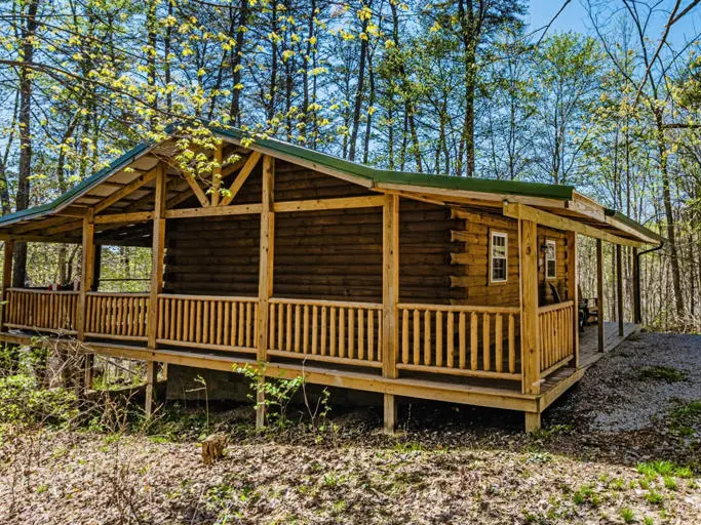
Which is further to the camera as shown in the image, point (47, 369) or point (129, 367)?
point (129, 367)

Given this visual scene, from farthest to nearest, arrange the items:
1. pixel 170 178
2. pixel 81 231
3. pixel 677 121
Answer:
pixel 677 121
pixel 81 231
pixel 170 178

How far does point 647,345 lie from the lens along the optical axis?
12.2 metres

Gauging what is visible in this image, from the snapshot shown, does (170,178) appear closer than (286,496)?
No

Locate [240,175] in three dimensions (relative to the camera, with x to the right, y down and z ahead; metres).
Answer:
(-1.99, -1.57, 8.20)

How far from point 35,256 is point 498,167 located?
2229cm

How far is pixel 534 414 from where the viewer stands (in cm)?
590

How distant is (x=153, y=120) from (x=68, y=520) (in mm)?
6538

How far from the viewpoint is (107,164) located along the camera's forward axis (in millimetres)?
8664

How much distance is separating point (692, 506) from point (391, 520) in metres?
2.63

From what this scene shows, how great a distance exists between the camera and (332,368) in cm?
778

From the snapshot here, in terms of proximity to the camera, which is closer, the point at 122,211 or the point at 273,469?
the point at 273,469

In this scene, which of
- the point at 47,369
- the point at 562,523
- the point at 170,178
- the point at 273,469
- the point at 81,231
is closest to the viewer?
the point at 562,523

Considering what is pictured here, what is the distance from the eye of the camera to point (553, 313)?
6.77 meters

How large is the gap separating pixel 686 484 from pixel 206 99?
25.6ft

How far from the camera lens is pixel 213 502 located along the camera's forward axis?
4.83 m

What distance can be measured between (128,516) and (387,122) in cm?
1846

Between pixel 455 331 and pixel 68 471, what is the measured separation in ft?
22.8

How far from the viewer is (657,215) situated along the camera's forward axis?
23.5m

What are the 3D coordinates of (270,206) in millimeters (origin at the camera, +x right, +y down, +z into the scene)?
(-1389, -969, 7875)

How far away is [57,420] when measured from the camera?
28.7 ft

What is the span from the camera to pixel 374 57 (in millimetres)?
21088

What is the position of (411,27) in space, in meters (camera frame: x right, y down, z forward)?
(2.75, -10.74, 20.94)
